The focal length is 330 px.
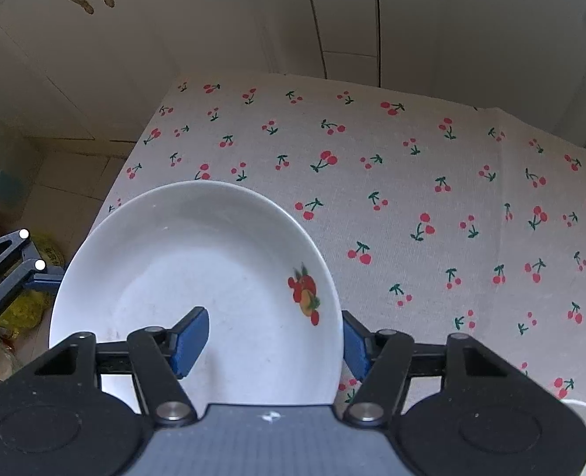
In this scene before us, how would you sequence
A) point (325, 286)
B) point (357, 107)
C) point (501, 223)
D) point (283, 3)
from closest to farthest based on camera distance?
point (325, 286), point (501, 223), point (357, 107), point (283, 3)

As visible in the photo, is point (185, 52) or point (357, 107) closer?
point (357, 107)

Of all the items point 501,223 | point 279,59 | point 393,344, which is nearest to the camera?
point 393,344

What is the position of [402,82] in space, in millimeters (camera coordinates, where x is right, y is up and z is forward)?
(167, 231, 431)

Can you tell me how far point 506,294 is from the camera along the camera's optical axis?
0.511 feet

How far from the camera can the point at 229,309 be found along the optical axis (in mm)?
185

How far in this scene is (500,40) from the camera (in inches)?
11.49

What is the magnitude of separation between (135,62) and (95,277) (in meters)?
0.545

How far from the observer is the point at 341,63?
0.436 m

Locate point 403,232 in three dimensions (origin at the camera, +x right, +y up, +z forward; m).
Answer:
(0.064, 0.003, 0.182)

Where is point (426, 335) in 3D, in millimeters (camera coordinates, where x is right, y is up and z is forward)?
(72, -52, 159)

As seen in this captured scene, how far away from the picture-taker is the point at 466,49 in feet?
1.085

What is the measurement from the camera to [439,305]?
0.163m

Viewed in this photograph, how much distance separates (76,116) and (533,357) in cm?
113.5

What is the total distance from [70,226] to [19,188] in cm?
44.0

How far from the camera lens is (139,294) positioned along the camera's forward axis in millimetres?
197

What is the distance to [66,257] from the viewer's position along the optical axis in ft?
3.014

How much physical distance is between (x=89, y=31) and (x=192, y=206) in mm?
571

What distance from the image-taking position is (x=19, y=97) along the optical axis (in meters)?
0.732

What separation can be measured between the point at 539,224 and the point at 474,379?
15.6cm

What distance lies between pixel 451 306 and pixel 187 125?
0.756ft

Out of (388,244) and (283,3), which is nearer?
(388,244)

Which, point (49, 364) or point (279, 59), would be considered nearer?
point (49, 364)
